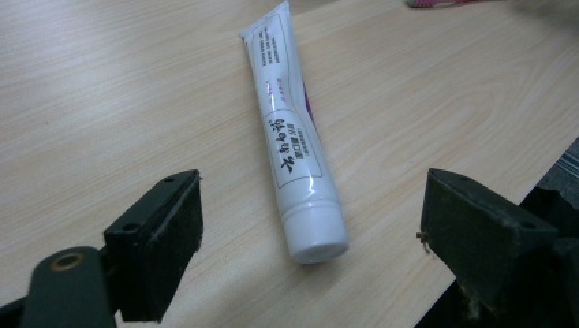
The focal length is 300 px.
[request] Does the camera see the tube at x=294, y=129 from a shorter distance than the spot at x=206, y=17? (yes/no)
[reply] yes
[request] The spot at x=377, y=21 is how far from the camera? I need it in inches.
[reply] 11.2 in
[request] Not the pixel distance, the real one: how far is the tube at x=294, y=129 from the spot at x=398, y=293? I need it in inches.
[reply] 3.7 in
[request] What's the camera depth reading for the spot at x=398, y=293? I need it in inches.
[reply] 5.5 in
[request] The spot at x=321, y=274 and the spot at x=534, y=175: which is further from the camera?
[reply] the spot at x=534, y=175
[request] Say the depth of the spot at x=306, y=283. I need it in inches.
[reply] 5.4 in
